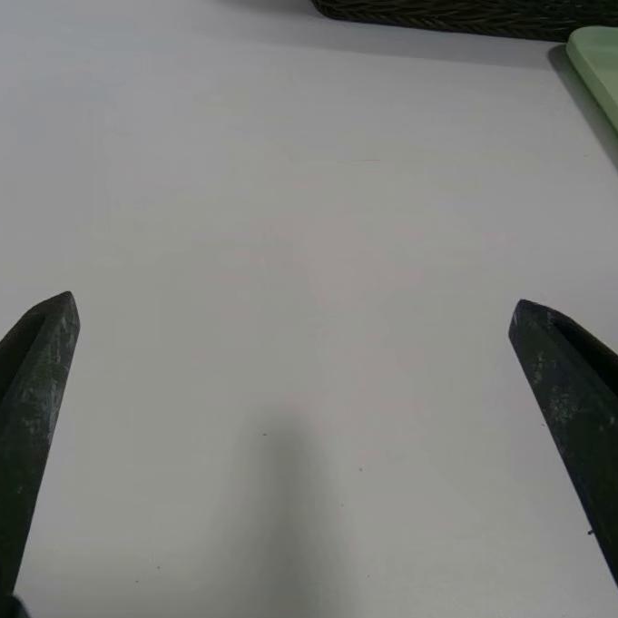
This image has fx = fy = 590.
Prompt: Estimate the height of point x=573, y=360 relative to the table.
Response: It's 9.6 centimetres up.

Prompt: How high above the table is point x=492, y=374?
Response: It's 0.0 centimetres up.

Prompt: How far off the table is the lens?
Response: It's 17.0 centimetres up.

